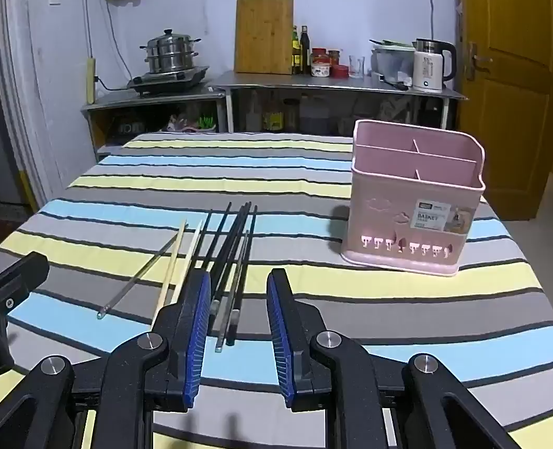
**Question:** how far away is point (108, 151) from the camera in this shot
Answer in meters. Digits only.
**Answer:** 1.463

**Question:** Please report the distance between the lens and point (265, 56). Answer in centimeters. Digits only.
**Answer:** 154.6

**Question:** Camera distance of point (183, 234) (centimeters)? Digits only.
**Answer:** 40.7

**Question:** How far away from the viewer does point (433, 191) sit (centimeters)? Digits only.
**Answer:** 29.2

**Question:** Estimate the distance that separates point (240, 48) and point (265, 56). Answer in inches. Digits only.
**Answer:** 5.9

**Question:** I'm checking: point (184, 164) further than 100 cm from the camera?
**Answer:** no

